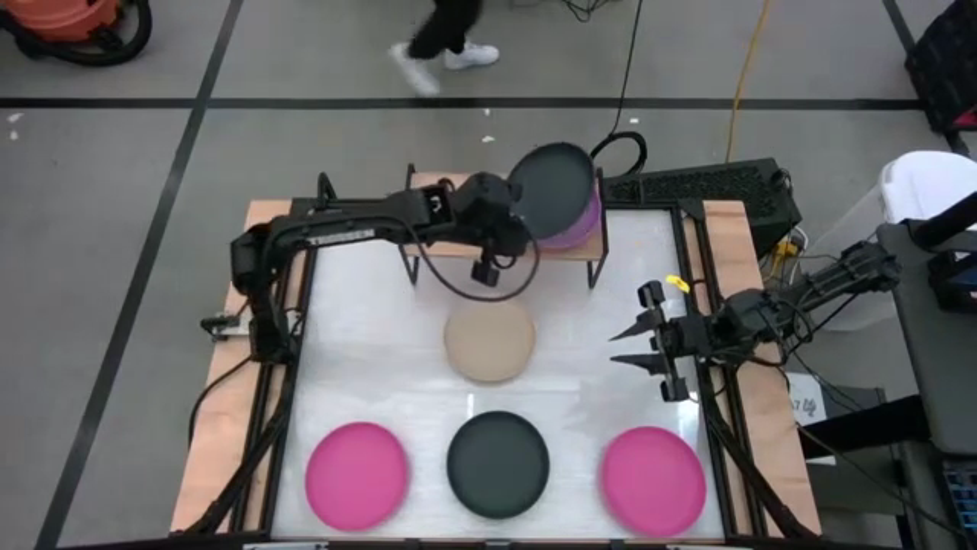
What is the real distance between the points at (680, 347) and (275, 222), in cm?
59.9
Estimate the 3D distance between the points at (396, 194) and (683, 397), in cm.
50.0
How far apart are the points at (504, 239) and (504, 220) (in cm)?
3.0
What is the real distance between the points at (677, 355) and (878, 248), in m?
0.416
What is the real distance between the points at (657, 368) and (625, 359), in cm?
5.0
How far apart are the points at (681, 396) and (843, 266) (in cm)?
34.3
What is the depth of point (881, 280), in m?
0.769
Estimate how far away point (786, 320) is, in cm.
73.1
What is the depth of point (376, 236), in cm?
70.7
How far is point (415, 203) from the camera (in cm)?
70.0
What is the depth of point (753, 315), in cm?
65.0
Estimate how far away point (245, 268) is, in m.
0.688
